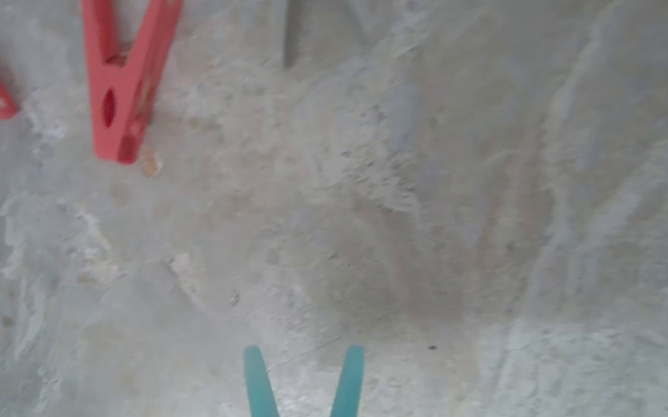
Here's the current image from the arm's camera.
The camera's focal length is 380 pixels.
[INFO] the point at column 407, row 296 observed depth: 5.1 in
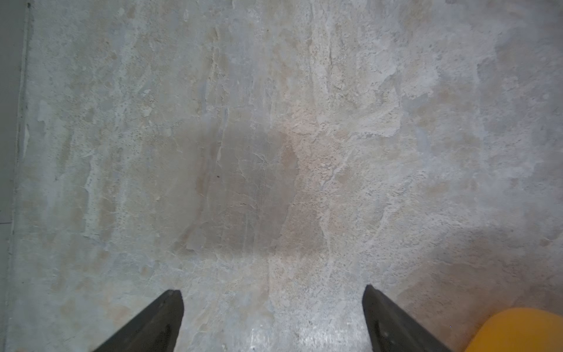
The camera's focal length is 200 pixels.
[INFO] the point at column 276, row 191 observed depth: 6.3 in
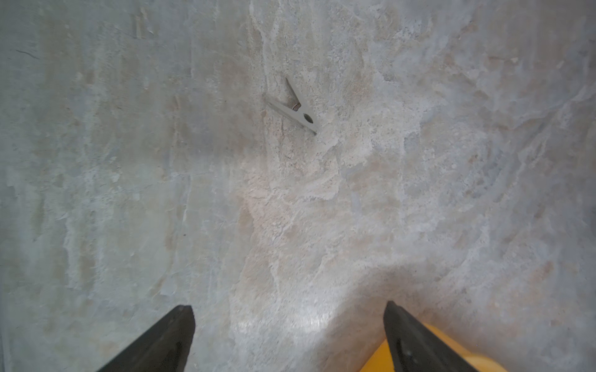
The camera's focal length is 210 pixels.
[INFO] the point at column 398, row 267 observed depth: 8.6 in
